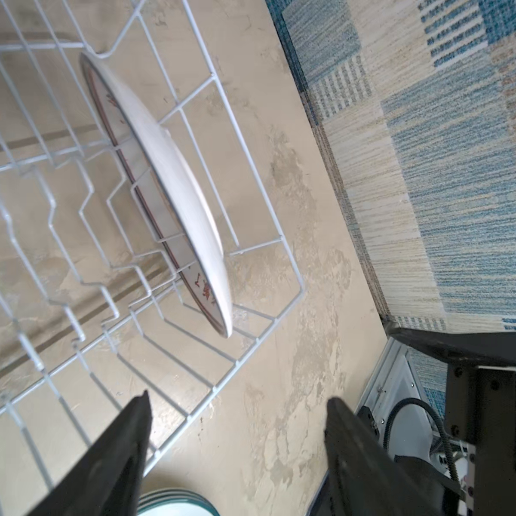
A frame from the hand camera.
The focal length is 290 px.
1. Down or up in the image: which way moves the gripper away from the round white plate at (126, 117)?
down
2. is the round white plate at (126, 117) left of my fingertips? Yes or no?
Yes
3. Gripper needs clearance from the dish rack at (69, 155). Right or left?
right
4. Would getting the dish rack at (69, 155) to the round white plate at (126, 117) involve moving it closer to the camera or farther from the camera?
closer
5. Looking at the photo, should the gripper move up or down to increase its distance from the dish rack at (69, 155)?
down
